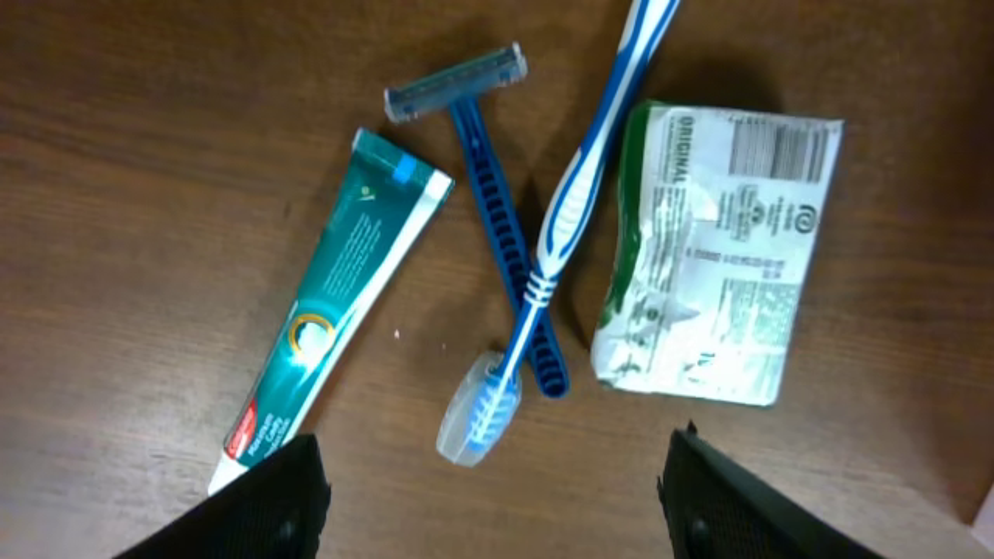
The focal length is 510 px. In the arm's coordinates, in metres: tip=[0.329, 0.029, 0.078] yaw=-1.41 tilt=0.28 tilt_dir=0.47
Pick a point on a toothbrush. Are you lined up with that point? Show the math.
Toothbrush: at (488, 396)
Spot straight below the gripper: (515, 344)
Gap right in the picture ≈ -0.009 m
Gap up in the picture ≈ -0.018 m
Picture right, in the arm's axes = (cos(yaw), sin(yaw)) = (cos(-1.41), sin(-1.41)) = (0.160, -0.987)
Picture up, in the arm's axes = (-sin(yaw), cos(yaw)) = (0.987, 0.160)
Move = gap right · picture right + gap up · picture up = -0.009 · (0.160, -0.987) + (-0.018) · (0.987, 0.160) = (-0.019, 0.006) m
Goal = tip + move = (0.329, 0.029) + (-0.019, 0.006) = (0.310, 0.035) m
Distance to move = √((-0.019)² + 0.006²) = 0.01992 m
Lined up (within 0.02 m)? 0.01992 < 0.02, so yes
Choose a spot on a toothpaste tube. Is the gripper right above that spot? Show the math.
Toothpaste tube: at (395, 188)
Spot straight below the gripper: (515, 344)
Gap right in the picture ≈ -0.041 m
Gap up in the picture ≈ 0.049 m
Picture right, in the arm's axes = (cos(yaw), sin(yaw)) = (cos(-1.41), sin(-1.41)) = (0.160, -0.987)
Picture up, in the arm's axes = (-sin(yaw), cos(yaw)) = (0.987, 0.160)
Move = gap right · picture right + gap up · picture up = -0.041 · (0.160, -0.987) + 0.049 · (0.987, 0.160) = (0.042, 0.048) m
Goal = tip + move = (0.329, 0.029) + (0.042, 0.048) = (0.371, 0.077) m
Distance to move = √(0.042² + 0.048²) = 0.064 m
Lined up (within 0.02 m)? 0.064 ≥ 0.02, so no
